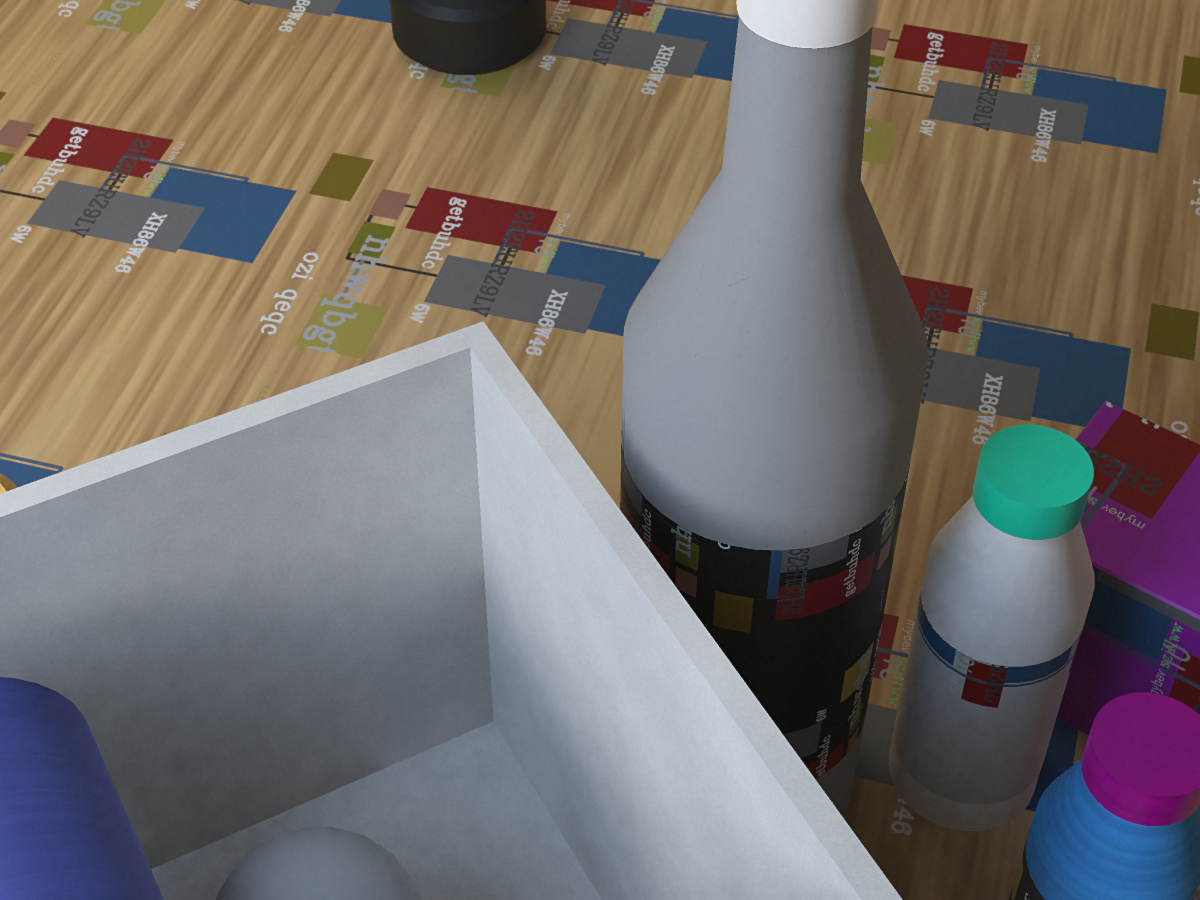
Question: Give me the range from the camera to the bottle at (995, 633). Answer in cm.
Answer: 53.5

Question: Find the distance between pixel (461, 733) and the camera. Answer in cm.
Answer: 62.5

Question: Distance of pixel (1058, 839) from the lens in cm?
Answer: 48.8

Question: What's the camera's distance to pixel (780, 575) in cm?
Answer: 49.4

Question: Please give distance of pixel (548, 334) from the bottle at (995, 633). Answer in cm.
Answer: 27.5

